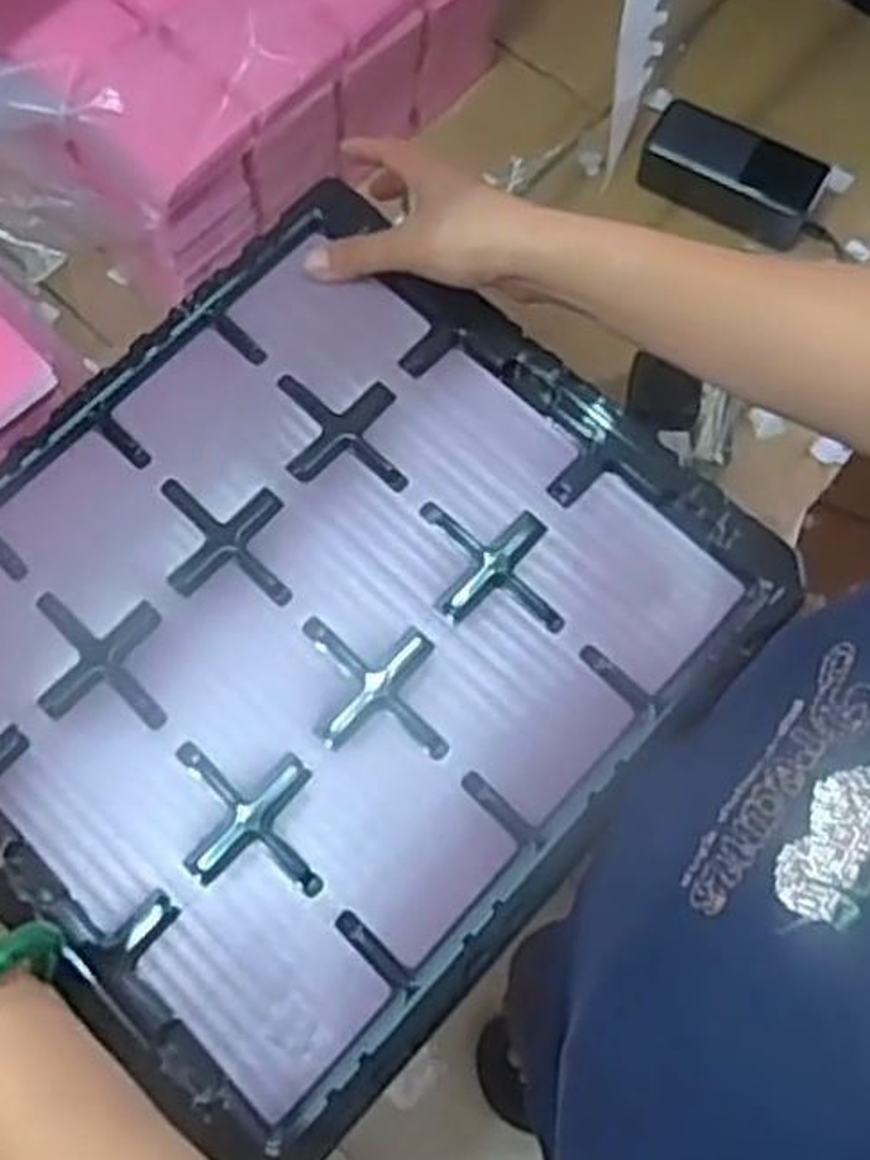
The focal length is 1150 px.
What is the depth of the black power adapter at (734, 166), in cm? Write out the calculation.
Edges: (644, 140), (815, 217)
Real size: about 13.9 cm
Size in pixels = sqrt((815 - 644)^2 + (217 - 140)^2) = 188 px
Depth = focal length * real size / size in pixels = 1150 * 13.9 / 188 = 85.0 cm
